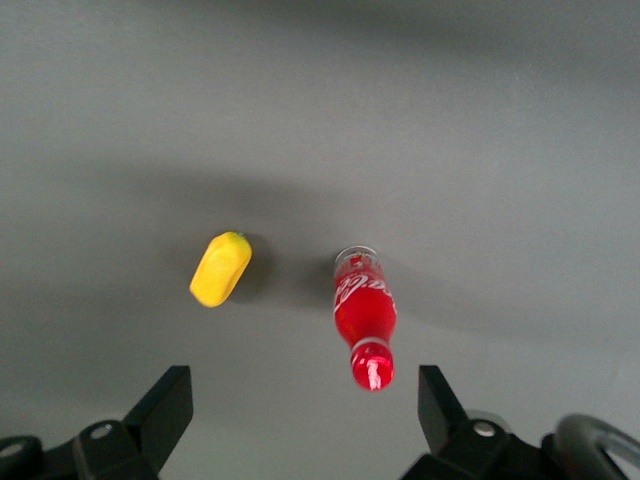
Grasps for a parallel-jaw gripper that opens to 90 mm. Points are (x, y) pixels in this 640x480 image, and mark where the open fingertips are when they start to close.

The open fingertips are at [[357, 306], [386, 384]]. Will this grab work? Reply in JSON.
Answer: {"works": true}

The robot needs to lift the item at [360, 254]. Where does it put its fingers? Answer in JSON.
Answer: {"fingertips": [[341, 344], [396, 341]]}

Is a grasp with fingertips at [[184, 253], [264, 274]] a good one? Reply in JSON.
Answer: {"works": true}

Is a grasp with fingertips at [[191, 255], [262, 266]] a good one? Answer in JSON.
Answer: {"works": true}

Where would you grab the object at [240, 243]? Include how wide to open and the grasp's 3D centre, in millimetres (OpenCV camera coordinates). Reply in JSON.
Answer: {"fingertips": [[197, 250], [251, 277]], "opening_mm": 62, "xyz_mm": [-103, 24, 397]}

